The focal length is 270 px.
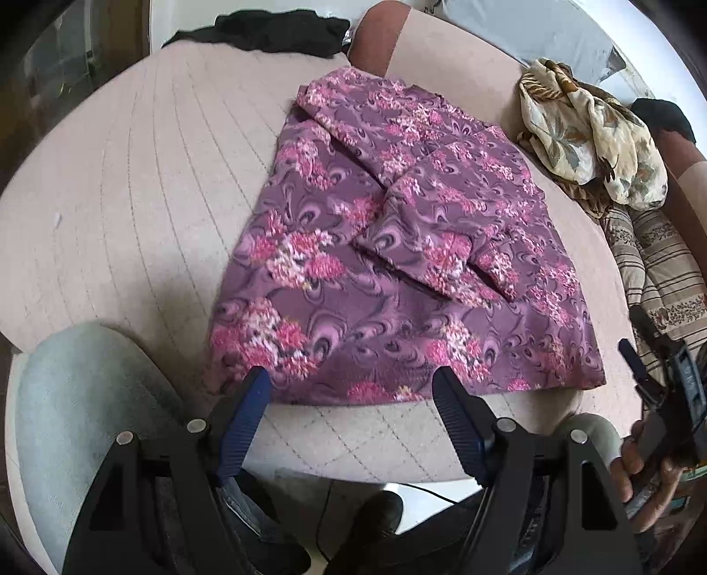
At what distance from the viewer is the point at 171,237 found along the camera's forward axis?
0.551 feet

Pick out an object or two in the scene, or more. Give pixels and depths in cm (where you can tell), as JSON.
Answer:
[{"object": "pink quilted bed cover", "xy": [123, 186]}, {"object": "purple floral garment", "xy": [397, 247], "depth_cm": 20.4}, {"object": "cream leaf-print cloth", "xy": [587, 132]}, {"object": "black garment", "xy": [264, 31]}]

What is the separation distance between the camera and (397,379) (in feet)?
0.556

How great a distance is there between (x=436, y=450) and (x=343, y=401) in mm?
80

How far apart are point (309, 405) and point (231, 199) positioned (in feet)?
0.541

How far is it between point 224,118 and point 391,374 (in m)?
0.310

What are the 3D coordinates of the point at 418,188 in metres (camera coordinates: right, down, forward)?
(0.067, -0.105, 0.252)

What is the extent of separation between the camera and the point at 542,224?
0.329m

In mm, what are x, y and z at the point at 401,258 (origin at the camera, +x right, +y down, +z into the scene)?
(38, -27, 203)

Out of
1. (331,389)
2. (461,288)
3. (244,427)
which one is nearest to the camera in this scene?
(244,427)

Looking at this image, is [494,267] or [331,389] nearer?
[331,389]

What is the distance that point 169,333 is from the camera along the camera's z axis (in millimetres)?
145

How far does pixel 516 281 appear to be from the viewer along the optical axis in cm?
23.5

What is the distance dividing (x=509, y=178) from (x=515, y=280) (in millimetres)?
217

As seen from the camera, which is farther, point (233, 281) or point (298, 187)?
point (298, 187)

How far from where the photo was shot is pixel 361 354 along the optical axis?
173 mm

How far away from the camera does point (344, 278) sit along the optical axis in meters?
0.198

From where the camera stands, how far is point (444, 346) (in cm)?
18.4
